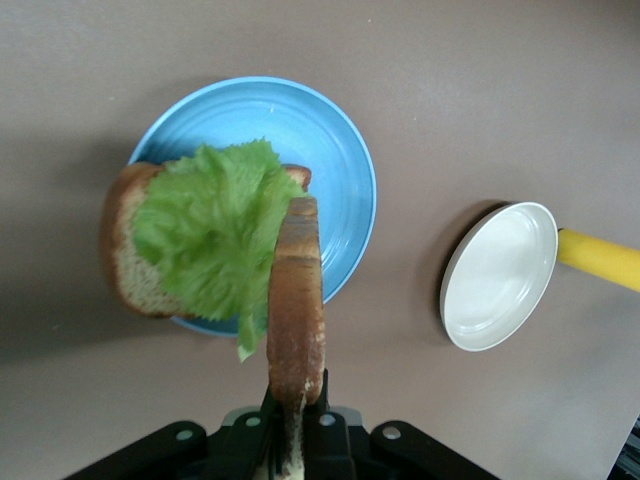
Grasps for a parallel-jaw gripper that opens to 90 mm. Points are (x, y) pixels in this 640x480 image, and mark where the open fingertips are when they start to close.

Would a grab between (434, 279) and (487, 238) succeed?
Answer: No

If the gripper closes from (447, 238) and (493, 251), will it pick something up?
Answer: Yes

